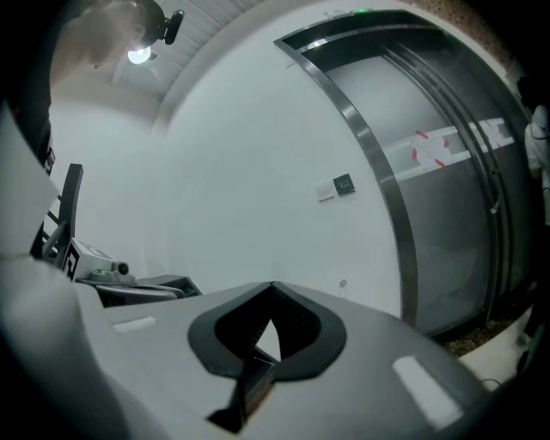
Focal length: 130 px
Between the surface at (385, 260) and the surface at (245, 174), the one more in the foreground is the surface at (385, 260).
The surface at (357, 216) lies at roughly 54.1 centimetres from the camera.
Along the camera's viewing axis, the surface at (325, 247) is 61.3 centimetres out.
